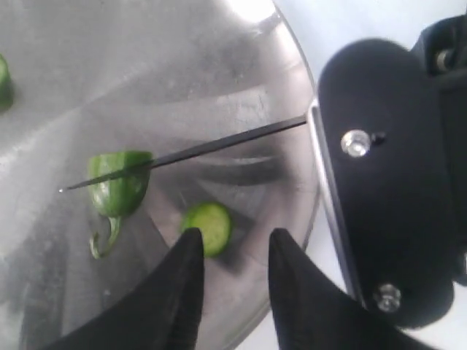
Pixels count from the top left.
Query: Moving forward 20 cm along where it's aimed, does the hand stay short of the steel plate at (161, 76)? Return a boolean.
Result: False
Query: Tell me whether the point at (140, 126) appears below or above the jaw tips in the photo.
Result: Above
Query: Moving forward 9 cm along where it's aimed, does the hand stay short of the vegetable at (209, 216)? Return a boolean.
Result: False
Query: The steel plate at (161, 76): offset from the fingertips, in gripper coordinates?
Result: Left: 4.0 cm, up: 4.5 cm, forward: 9.7 cm
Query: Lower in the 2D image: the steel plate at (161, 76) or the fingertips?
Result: The fingertips
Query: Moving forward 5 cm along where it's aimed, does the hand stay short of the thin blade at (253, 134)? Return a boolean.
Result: True
